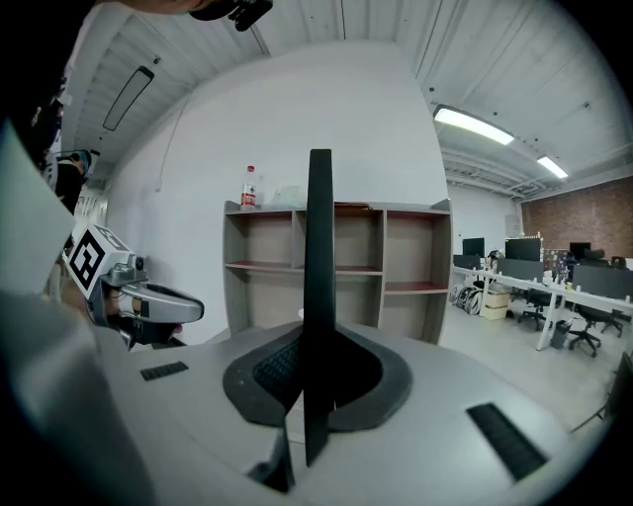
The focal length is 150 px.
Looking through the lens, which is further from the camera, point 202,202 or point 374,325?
point 202,202

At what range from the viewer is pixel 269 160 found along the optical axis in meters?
0.671

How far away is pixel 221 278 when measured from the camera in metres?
0.731

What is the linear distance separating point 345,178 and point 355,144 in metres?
0.184

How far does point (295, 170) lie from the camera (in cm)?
65.0

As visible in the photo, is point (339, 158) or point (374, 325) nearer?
point (374, 325)

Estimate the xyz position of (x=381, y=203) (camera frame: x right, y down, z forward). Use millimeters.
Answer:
(265, -196, 589)

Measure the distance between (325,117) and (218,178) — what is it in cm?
68.7

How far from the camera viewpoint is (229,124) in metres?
0.721

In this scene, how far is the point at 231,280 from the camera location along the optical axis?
60.8 cm

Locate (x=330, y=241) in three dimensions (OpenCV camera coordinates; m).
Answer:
(0.008, -0.005, 0.096)

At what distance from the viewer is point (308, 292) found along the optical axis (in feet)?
0.288

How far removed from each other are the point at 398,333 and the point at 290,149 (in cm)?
101.2

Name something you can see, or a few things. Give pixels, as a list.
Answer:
- shelf [337, 268]

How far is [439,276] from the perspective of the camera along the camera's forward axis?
488 millimetres

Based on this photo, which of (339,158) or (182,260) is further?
(182,260)

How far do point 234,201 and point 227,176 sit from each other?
17.0 cm

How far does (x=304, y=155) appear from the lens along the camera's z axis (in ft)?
2.107
